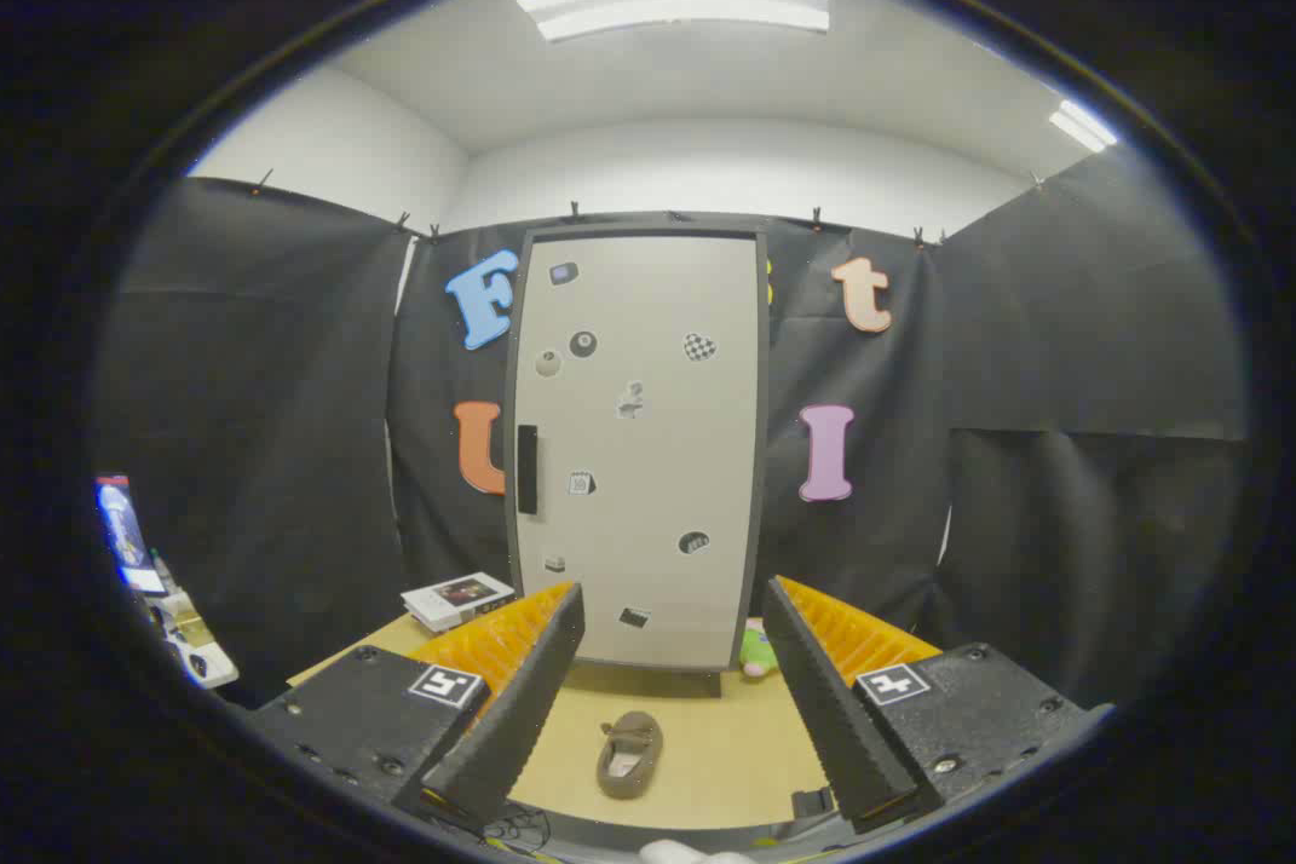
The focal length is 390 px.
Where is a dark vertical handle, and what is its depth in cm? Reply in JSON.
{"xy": [529, 467], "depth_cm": 55.8}
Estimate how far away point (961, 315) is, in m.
0.857
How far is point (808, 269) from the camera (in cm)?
112.1
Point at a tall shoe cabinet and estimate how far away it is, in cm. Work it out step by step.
Position in the image: (640, 453)
Edges: (503, 447), (761, 456)
Size in the image = √((761 − 503)² + (456 − 447)²) = 258 px
Physical size ≈ 38.2 cm
Depth = focal length × physical size / size in the image = 390 × 38.2 / 258 = 57.7 cm
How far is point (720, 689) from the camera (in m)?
0.619
